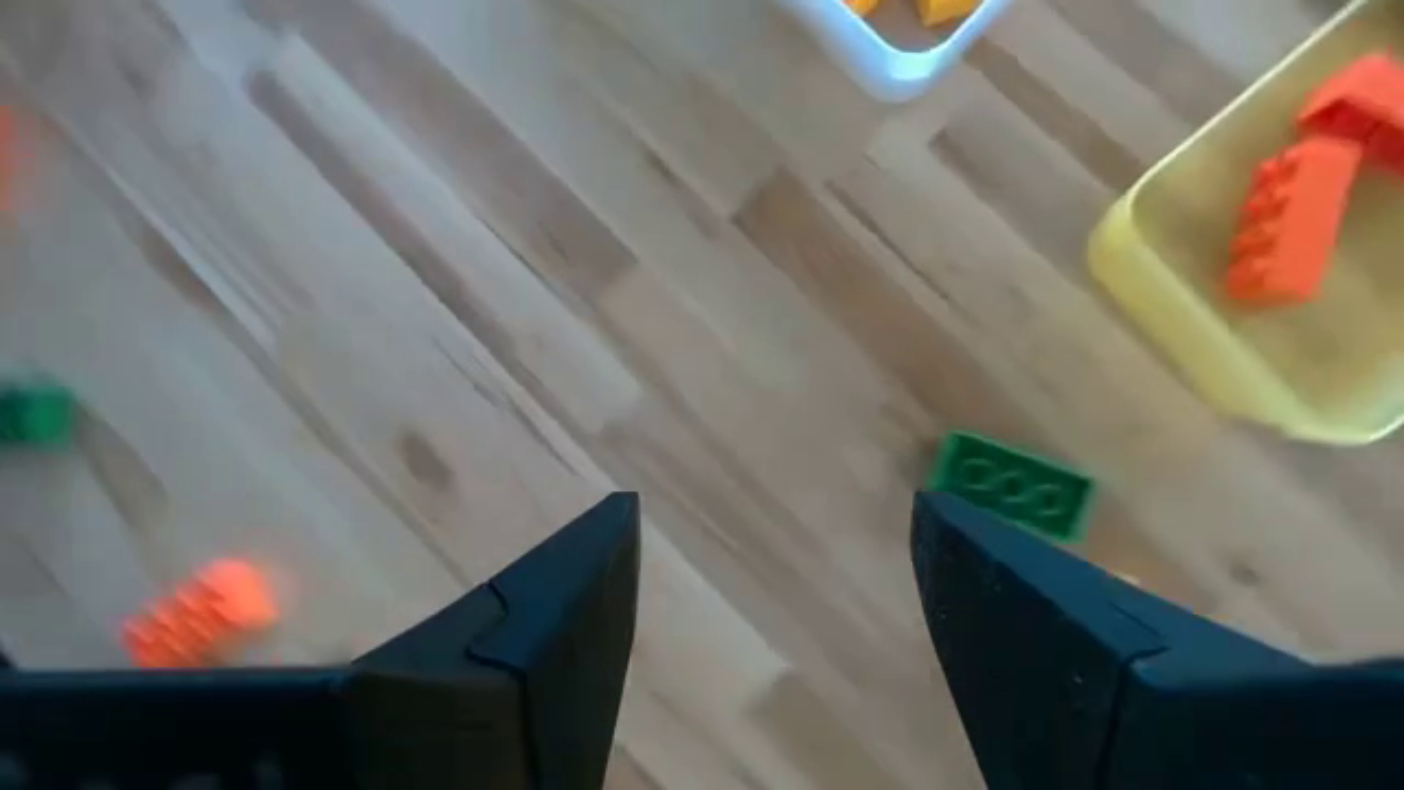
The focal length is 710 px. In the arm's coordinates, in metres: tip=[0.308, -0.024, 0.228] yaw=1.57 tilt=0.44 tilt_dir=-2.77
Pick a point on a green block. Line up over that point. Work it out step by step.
Green block: pixel (1001, 479)
Spot straight below the gripper: (823, 462)
Gap right in the picture ≈ 0.081 m
Gap up in the picture ≈ -0.007 m
Picture right, in the arm's axes = (cos(yaw), sin(yaw)) = (cos(1.57), sin(1.57)) = (0.001, 1.000)
Picture up, in the arm's axes = (-sin(yaw), cos(yaw)) = (-1.000, 0.001)
Move = gap right · picture right + gap up · picture up = 0.081 · (0.001, 1.000) + (-0.007) · (-1.000, 0.001) = (0.007, 0.081) m
New position = tip + move = (0.308, -0.024) + (0.007, 0.081) = (0.315, 0.057) m
Length of the move = √(0.007² + 0.081²) = 0.081 m
Already lined up (within 0.02 m)? 0.081 ≥ 0.02, so no
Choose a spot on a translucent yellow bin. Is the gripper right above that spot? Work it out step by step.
Translucent yellow bin: pixel (1295, 365)
Spot straight below the gripper: (823, 462)
Gap right in the picture ≈ 0.214 m
Gap up in the picture ≈ 0.045 m
Picture right, in the arm's axes = (cos(yaw), sin(yaw)) = (cos(1.57), sin(1.57)) = (0.001, 1.000)
Picture up, in the arm's axes = (-sin(yaw), cos(yaw)) = (-1.000, 0.001)
Move = gap right · picture right + gap up · picture up = 0.214 · (0.001, 1.000) + 0.045 · (-1.000, 0.001) = (-0.045, 0.214) m
New position = tip + move = (0.308, -0.024) + (-0.045, 0.214) = (0.263, 0.190) m
Length of the move = √((-0.045)² + 0.214²) = 0.219 m
Lined up (within 0.02 m)? 0.219 ≥ 0.02, so no
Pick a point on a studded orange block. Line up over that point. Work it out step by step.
Studded orange block: pixel (222, 606)
Spot straight below the gripper: (823, 462)
Gap right in the picture ≈ -0.300 m
Gap up in the picture ≈ -0.075 m
Picture right, in the arm's axes = (cos(yaw), sin(yaw)) = (cos(1.57), sin(1.57)) = (0.001, 1.000)
Picture up, in the arm's axes = (-sin(yaw), cos(yaw)) = (-1.000, 0.001)
Move = gap right · picture right + gap up · picture up = -0.300 · (0.001, 1.000) + (-0.075) · (-1.000, 0.001) = (0.075, -0.300) m
New position = tip + move = (0.308, -0.024) + (0.075, -0.300) = (0.383, -0.324) m
Length of the move = √(0.075² + (-0.300)²) = 0.309 m
Already lined up (within 0.02 m)? 0.309 ≥ 0.02, so no
